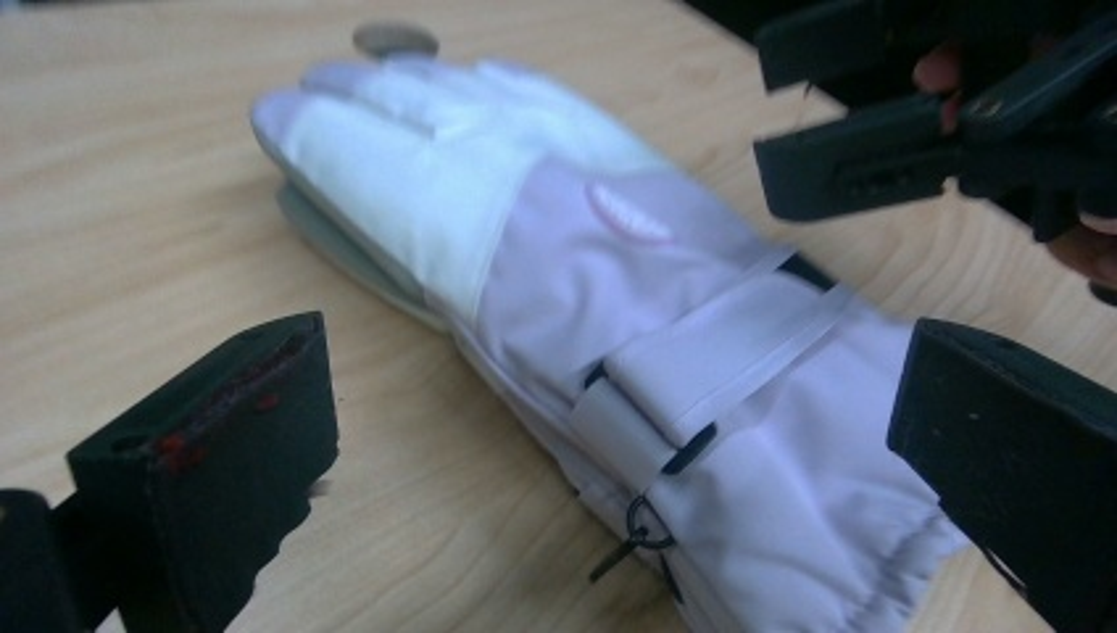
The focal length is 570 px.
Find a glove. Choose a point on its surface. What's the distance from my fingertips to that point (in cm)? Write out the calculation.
Where the fingertips would meet: at (607, 354), depth ≈ 11.4 cm
Glove: at (691, 367), depth ≈ 13.2 cm
Forward = object depth − fingertip depth = 13.2 − 11.4 = 1.8 cm
Right of the fingertips ≈ 2.1 cm
Down from the fingertips ≈ 0.4 cm
Distance = √(forward² + right² + down²) = √(1.8² + 2.1² + 0.4²) = 2.8 cm
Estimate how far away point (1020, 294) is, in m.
0.304
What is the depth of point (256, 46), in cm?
30.8
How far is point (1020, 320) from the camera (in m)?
0.290
